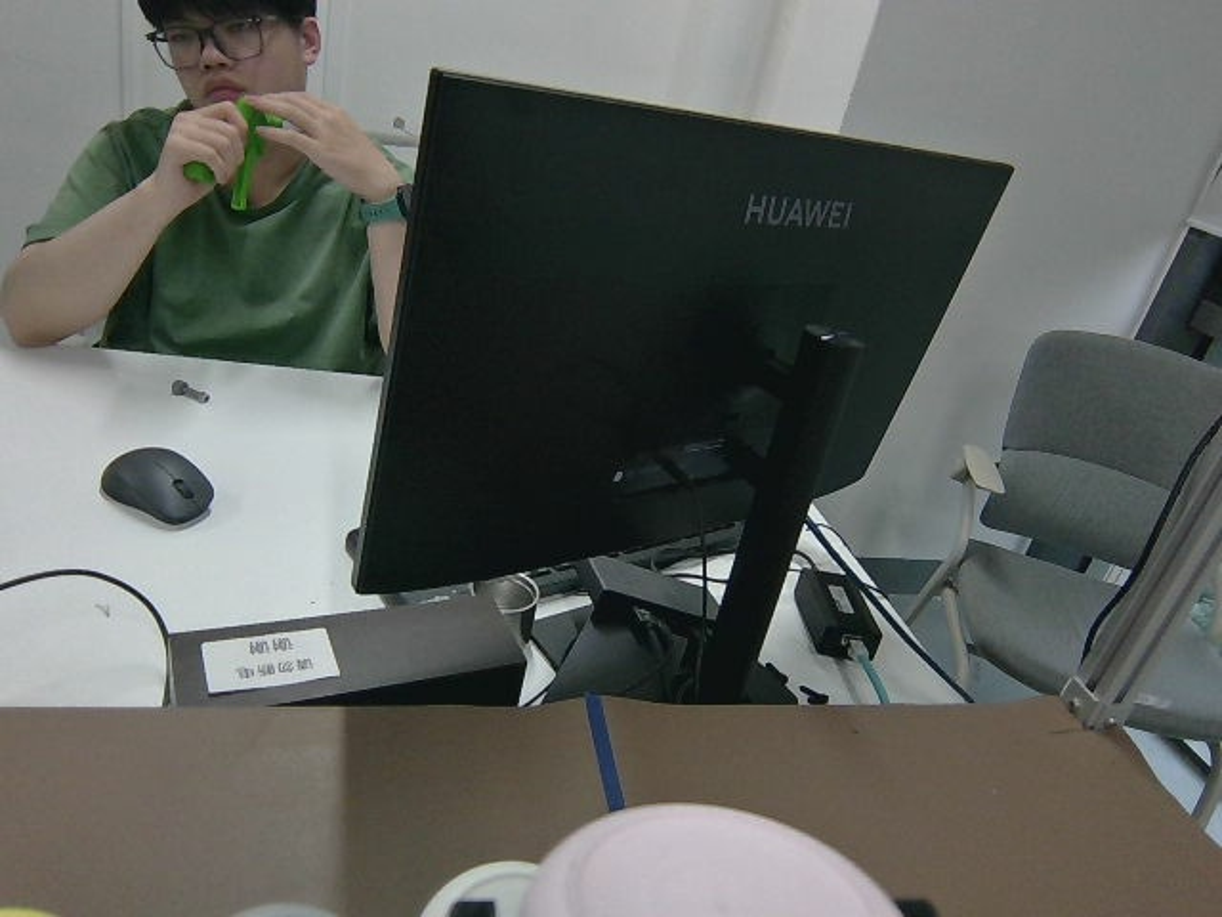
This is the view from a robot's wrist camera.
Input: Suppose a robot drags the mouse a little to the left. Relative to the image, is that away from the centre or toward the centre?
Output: away from the centre
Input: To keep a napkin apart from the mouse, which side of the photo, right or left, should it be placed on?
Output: right
